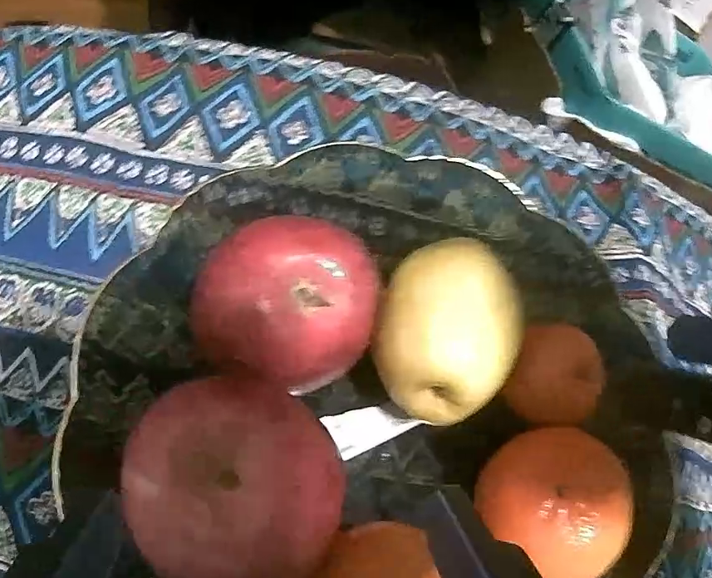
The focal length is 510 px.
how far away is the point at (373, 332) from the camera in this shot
185 mm
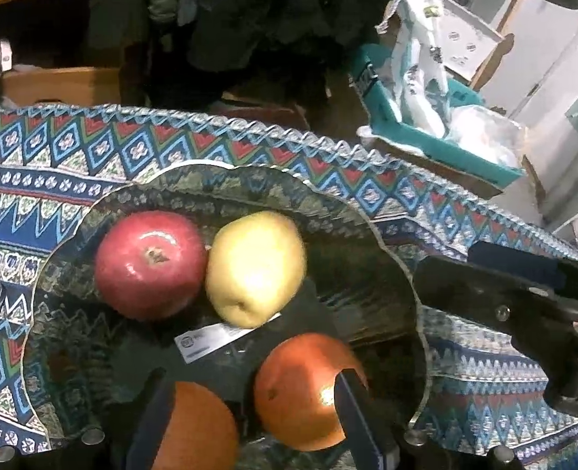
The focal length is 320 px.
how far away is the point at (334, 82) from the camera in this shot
590 mm
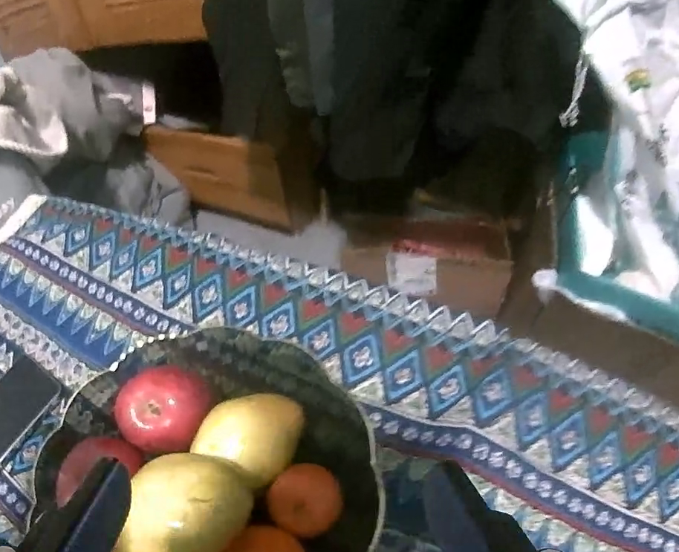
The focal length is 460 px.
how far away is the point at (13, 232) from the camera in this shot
445 mm
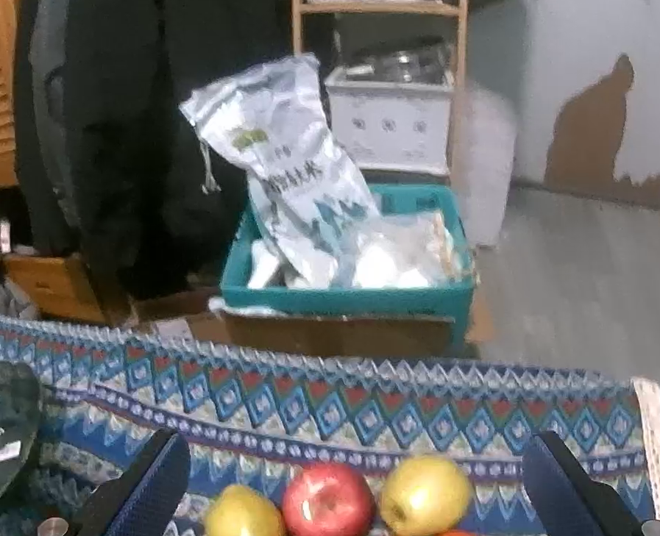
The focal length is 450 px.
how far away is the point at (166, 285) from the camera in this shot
1000 mm
